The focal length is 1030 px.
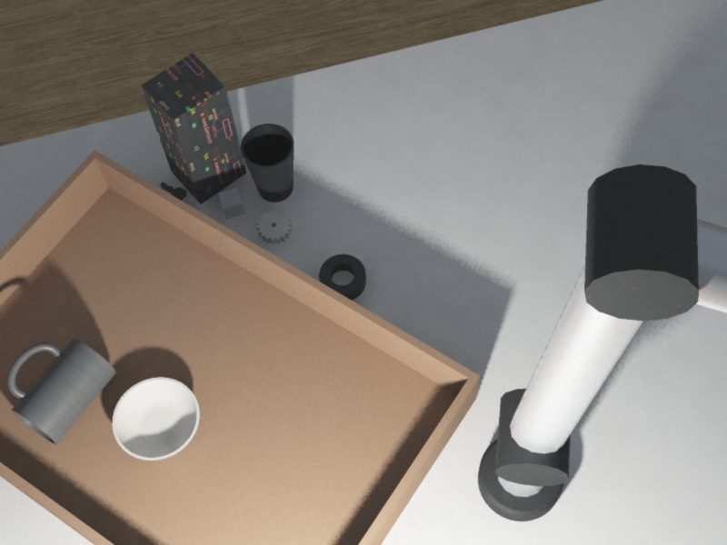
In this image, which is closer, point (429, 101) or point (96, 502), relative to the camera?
point (96, 502)

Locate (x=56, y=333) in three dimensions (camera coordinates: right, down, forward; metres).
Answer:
(-0.398, 0.080, 1.338)

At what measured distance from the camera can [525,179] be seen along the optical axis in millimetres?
1428

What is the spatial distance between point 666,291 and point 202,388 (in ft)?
2.440

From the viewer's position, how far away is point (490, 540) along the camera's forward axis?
1.197 meters

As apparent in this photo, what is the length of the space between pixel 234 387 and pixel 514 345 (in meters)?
0.359

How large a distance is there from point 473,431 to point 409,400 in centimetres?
8.8

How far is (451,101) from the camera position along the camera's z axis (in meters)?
1.495

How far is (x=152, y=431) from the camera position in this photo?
126.7 cm

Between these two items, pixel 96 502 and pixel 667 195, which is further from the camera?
pixel 96 502

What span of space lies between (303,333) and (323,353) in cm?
3.9

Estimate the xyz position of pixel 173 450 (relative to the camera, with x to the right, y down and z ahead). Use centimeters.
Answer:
(-22.9, 21.5, 124.1)

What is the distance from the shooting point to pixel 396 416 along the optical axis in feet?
4.165

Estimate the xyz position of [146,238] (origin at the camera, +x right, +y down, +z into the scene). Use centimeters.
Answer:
(-29.4, -4.6, 140.1)

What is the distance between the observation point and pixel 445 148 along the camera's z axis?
1.457 m

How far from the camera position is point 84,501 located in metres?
1.232

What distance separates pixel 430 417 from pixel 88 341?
0.451 meters

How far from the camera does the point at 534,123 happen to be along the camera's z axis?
147.2 cm

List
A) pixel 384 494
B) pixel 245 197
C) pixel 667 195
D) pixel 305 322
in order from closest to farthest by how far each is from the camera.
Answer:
pixel 667 195
pixel 384 494
pixel 305 322
pixel 245 197

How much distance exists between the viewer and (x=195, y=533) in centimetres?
121.0

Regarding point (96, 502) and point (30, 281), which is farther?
point (30, 281)

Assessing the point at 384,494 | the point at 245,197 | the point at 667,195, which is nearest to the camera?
the point at 667,195

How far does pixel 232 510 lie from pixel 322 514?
10.7cm
